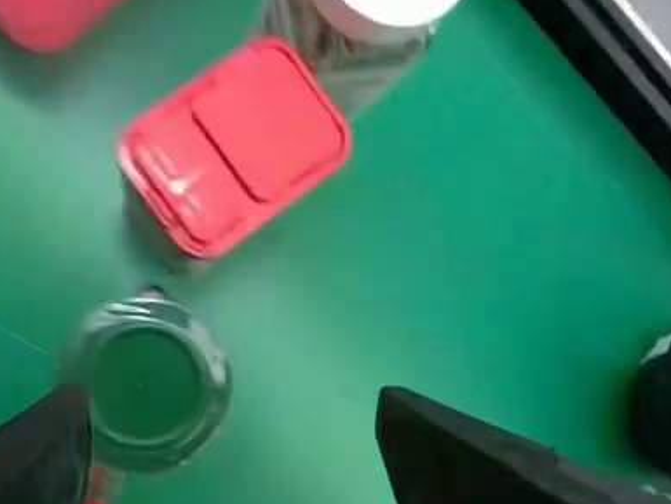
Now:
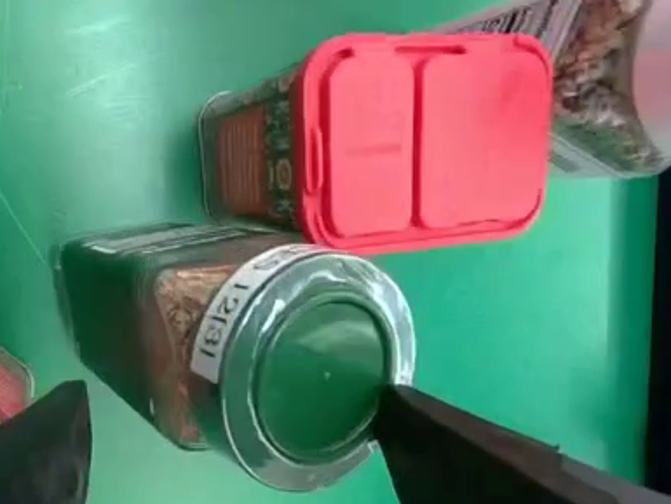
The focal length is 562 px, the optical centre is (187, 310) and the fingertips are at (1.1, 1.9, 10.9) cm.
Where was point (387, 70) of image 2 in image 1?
[174, 125]
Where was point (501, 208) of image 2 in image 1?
[315, 153]
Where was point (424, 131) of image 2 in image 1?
[223, 143]
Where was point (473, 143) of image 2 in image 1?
[262, 128]
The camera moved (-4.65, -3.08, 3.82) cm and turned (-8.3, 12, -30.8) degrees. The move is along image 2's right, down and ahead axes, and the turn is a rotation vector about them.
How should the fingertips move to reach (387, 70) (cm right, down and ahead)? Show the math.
Match in image 1: (174, 125)
Lens distortion: small
Without the rotation = (174, 125) rotated by (8.3, -12, 30.8) degrees = (183, 21)
Shift in x = 183 − 387 = -204 px
Pixels from centre = 183 − 187 = -4 px
Depth = (focal length × move right − pixels from centre × move ahead) ÷ shift = (562 × (-4.65) − (-4) × 3.82) ÷ (-204) = (-2613.3 − (-15.28)) ÷ (-204) = -2598.02 ÷ (-204) = 12.7 cm
Right of the camera = (x − centre x) × depth ÷ focal length = (387 − 187) × 12.7 ÷ 562 = 4.5 cm
Down from the camera = (y − centre y) × depth ÷ focal length = (70 − 310) × 12.7 ÷ 562 = -5.4 cm
Offset = (right, down, depth) − fingertips = (4.5, -5.4, 12.7) − (1.1, 1.9, 10.9) = (3.4, -7.3, 1.8) cm
Would closing now pinch that exact spot? no
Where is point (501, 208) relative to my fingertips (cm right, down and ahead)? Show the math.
Match in image 1: (315, 153)
Lens distortion: small
Without the rotation = (315, 153) rotated by (8.3, -12, 30.8) degrees = (287, 132)
Shift in x = 287 − 501 = -214 px
Pixels from centre = 287 − 187 = 100 px
Depth = (focal length × move right − pixels from centre × move ahead) ÷ shift = (562 × (-4.65) − 100 × 3.82) ÷ (-214) = (-2613.3 − 382) ÷ (-214) = -2995.3 ÷ (-214) = 14.0 cm
Right of the camera = (x − centre x) × depth ÷ focal length = (501 − 187) × 14.0 ÷ 562 = 7.8 cm
Down from the camera = (y − centre y) × depth ÷ focal length = (208 − 310) × 14.0 ÷ 562 = -2.5 cm
Offset = (right, down, depth) − fingertips = (7.8, -2.5, 14.0) − (1.1, 1.9, 10.9) = (6.7, -4.4, 3.1) cm
Would closing now pinch that exact spot? no
